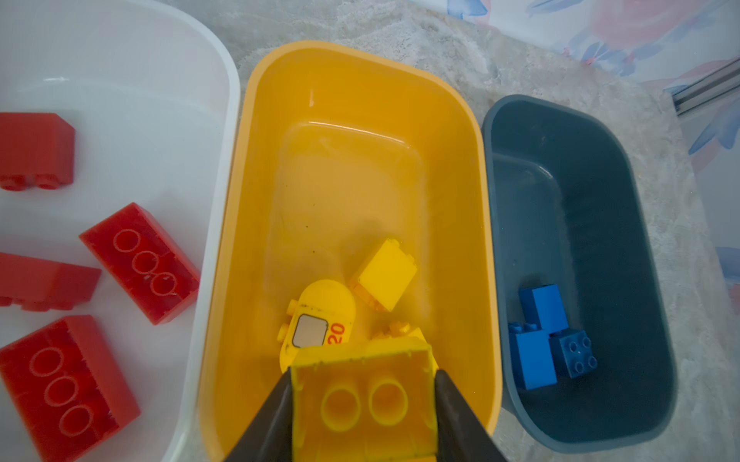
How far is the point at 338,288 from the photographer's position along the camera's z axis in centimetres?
17.2

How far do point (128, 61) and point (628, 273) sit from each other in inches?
16.50

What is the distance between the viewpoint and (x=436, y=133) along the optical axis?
22.0 cm

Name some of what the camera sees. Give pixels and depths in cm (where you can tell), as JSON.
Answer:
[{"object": "teal tub", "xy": [580, 200], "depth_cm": 27.2}, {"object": "yellow tub", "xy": [360, 100], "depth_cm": 20.9}, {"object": "white tub", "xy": [224, 119]}, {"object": "square yellow brick", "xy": [384, 273], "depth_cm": 18.4}]

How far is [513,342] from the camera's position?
0.683 feet

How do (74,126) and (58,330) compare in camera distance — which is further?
(74,126)

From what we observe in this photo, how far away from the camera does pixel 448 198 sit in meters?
0.216

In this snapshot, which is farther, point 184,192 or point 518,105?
point 518,105

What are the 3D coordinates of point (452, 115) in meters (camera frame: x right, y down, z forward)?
(0.068, -0.088, 0.202)

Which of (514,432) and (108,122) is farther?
(514,432)

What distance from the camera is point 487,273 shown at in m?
0.171

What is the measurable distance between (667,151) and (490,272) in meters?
0.444

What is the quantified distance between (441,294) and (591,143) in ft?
0.669

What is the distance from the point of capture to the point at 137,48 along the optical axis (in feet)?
0.537

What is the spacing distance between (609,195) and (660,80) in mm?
370

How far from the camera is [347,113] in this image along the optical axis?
0.220 meters

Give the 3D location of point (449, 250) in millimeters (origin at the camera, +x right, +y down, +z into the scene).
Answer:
(69, 11, 210)

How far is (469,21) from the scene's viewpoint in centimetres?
33.9
